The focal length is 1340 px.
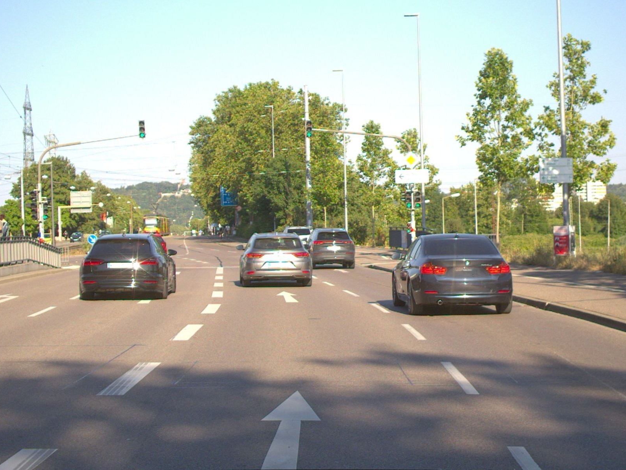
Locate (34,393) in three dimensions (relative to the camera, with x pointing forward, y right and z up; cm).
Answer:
(1272, -264, -149)

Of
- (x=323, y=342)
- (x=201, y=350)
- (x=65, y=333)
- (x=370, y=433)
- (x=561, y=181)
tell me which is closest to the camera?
(x=370, y=433)

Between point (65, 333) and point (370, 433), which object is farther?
point (65, 333)

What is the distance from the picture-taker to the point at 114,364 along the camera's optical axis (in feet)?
49.7

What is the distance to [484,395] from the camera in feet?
40.3

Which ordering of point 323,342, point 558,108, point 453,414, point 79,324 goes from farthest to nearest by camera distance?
1. point 558,108
2. point 79,324
3. point 323,342
4. point 453,414

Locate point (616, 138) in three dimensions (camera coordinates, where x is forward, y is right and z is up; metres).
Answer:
(45.01, 10.22, 3.23)

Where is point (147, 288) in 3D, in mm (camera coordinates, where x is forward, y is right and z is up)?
(27871, -3438, -1113)

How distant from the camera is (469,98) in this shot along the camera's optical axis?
6253 centimetres

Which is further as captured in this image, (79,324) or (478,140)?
(478,140)

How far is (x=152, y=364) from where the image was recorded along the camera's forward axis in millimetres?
15277

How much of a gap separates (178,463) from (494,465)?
2.07 meters

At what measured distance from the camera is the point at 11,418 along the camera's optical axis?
36.2 ft

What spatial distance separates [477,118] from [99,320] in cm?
3499

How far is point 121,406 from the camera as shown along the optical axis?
1165 centimetres

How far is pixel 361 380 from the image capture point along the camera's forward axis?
13.5 metres

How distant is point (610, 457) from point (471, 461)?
3.24ft

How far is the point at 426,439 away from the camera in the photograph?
975cm

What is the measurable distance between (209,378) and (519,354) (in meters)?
4.28

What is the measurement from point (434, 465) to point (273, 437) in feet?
5.34

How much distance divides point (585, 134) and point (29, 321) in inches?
1050

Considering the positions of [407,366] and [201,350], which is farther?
[201,350]

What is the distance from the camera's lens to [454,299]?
22.5 meters
